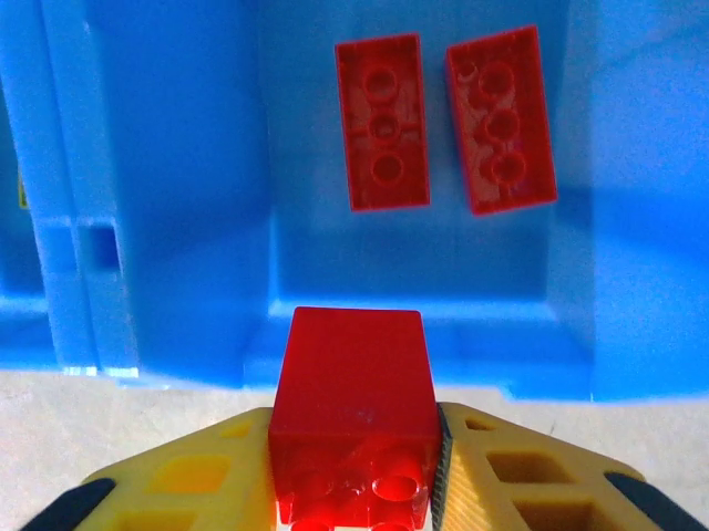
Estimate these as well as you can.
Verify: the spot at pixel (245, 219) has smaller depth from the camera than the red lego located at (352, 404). nope
